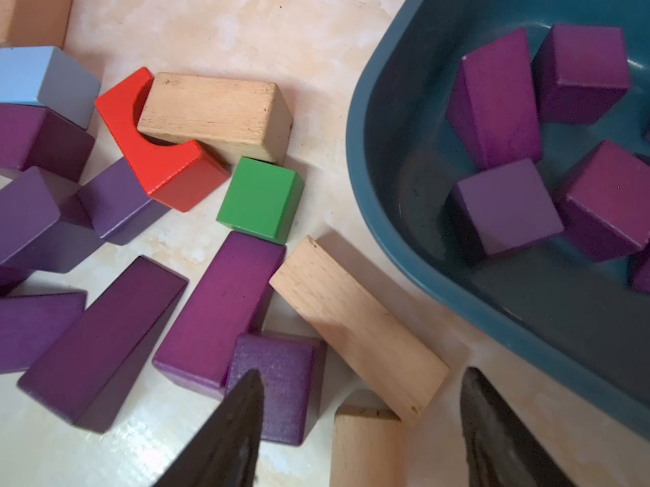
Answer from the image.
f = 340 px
Considering only the image's vertical axis, the way the tan block located at 366,460 lies from the purple cube located at 284,375 is down.
The sideways direction that takes the gripper away from the purple cube located at 284,375 is right.
